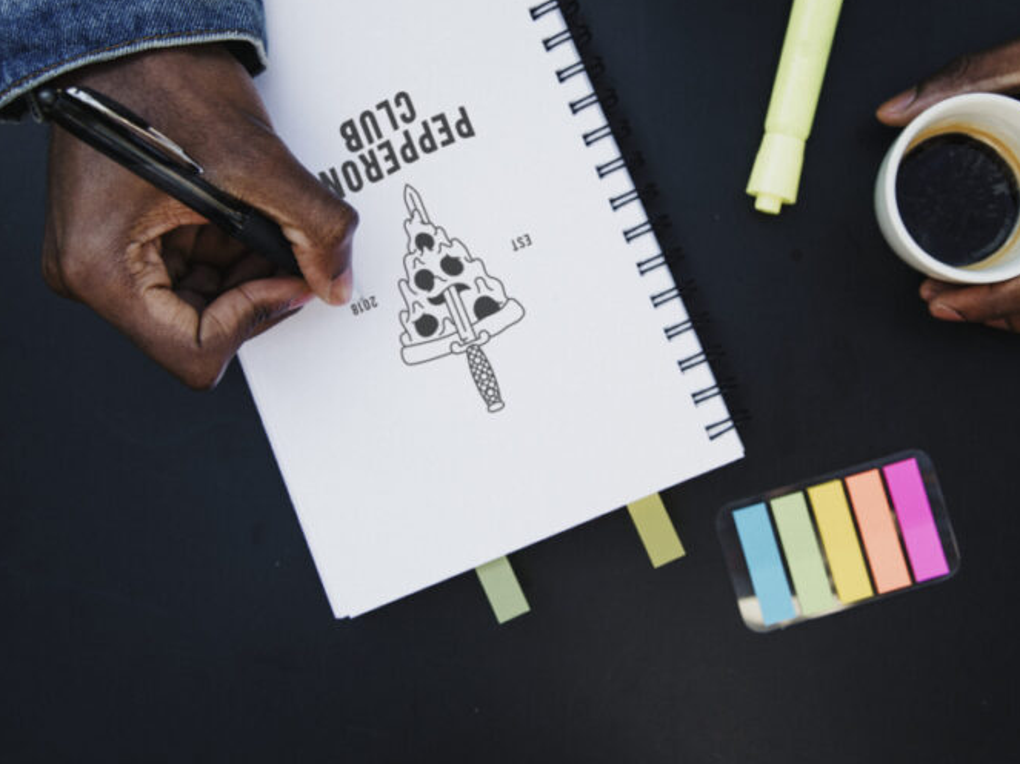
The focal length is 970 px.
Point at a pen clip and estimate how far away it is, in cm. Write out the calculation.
Position in the image: (133, 126)
Edge pixels: (63, 86), (203, 172)
Size in the image = sqrt((203 - 63)**2 + (172 - 86)**2) = 164 px
Actual size ~ 4.8 cm
Depth = focal length * actual size / size in the image = 970 * 4.8 / 164 = 28.4 cm
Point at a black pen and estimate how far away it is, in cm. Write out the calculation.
Position in the image: (160, 168)
Edge pixels: (43, 85), (299, 271)
Size in the image = sqrt((299 - 43)**2 + (271 - 85)**2) = 316 px
Actual size ~ 9.2 cm
Depth = focal length * actual size / size in the image = 970 * 9.2 / 316 = 28.2 cm
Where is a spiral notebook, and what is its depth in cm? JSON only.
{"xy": [468, 269], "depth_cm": 35.3}
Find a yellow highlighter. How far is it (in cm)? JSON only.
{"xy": [805, 51], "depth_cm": 35.3}
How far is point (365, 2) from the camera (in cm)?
35.9
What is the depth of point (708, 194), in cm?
36.6
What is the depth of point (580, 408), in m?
0.35
